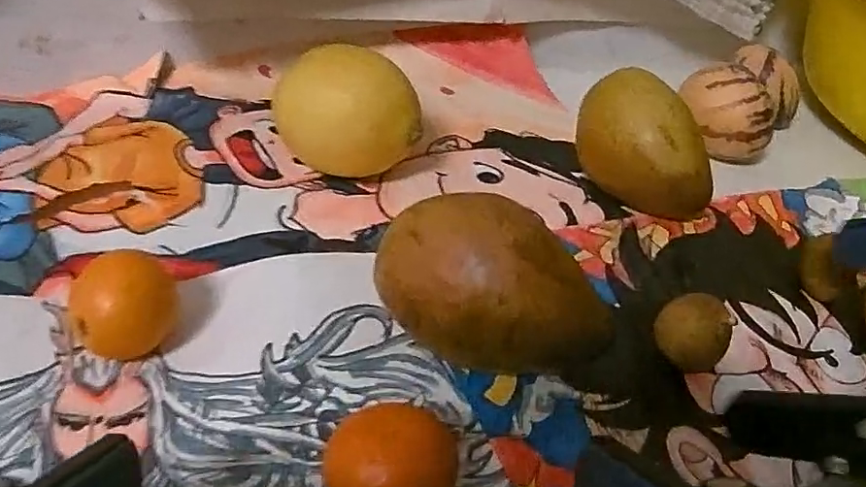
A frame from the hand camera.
**Question:** will need to grip the brown pear-shaped fruit at column 472, row 272, how wide is it
Answer in mm. A rough figure will do.
**Answer:** Roughly 52 millimetres.

**Question:** Please identify which of the kiwi at column 692, row 329 and the yellow lemon at column 348, row 110 is nearest the camera.
**Answer:** The kiwi.

**Question:** The yellow lemon at column 348, row 110 — how wide is it in reality? Answer in mm. A rough figure will do.
**Answer:** Roughly 55 millimetres.

**Question:** Can you measure the yellow lemon at column 348, row 110 to the brown pear-shaped fruit at column 472, row 272? Answer in mm. A rough figure will do.
**Answer:** Roughly 107 millimetres.

